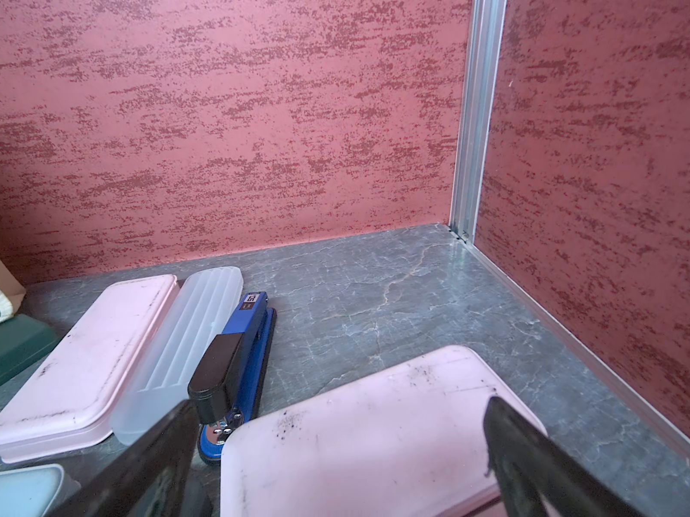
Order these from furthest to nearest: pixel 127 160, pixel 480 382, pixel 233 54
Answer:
pixel 127 160
pixel 233 54
pixel 480 382

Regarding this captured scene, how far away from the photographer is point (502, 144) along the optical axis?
16.48 inches

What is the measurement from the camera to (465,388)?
0.216 m

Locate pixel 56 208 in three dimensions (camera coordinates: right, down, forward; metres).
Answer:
(-0.445, -0.072, 0.429)

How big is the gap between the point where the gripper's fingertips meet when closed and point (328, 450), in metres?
0.110

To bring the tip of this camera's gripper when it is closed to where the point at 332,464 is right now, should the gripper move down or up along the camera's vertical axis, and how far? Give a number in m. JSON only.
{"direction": "down", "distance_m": 0.068}

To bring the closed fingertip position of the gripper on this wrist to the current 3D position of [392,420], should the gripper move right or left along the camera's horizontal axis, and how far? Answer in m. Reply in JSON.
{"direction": "right", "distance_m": 0.034}

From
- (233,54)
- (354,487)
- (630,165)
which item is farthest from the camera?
(233,54)

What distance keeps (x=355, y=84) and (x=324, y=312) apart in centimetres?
30.6

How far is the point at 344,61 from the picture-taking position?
401 mm

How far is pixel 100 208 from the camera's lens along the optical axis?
1.438ft

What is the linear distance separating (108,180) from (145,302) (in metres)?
0.219

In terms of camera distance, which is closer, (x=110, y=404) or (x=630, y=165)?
(x=110, y=404)

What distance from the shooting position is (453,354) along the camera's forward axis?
24.2cm

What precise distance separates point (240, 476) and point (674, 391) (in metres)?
0.354

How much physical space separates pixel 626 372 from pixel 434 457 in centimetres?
25.2

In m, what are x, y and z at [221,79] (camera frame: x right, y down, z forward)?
(-0.168, -0.229, 0.385)

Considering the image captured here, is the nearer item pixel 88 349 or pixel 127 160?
pixel 88 349

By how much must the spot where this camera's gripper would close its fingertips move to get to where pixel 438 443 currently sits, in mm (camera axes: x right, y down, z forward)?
(61, 59, 89)

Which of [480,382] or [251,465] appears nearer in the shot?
[251,465]

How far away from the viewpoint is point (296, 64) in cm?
39.3

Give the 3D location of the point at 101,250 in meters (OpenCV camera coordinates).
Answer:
(-0.408, -0.014, 0.470)

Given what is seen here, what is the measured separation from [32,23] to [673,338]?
72.7cm

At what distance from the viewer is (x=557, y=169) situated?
1.101 feet

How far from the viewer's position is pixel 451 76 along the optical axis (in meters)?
0.435

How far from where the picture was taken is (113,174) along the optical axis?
1.371 ft

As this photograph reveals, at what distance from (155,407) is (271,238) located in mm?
310
